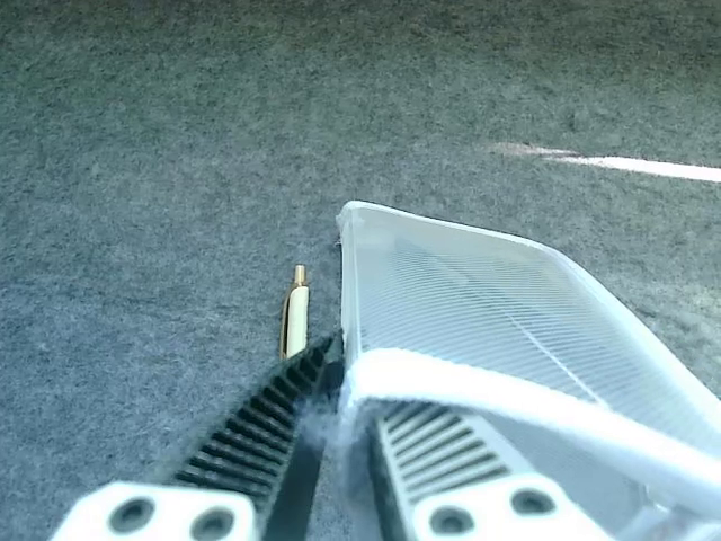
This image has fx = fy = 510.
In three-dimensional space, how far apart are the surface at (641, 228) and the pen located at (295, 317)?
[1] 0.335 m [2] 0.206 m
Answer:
[2]
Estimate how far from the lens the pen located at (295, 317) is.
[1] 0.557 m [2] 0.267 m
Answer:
[2]
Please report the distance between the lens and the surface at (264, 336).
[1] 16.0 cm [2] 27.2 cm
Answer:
[2]
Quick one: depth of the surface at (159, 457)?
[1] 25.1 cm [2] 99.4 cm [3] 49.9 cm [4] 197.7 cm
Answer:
[1]
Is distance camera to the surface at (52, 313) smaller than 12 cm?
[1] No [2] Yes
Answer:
[1]
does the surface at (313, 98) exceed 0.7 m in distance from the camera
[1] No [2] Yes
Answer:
[1]
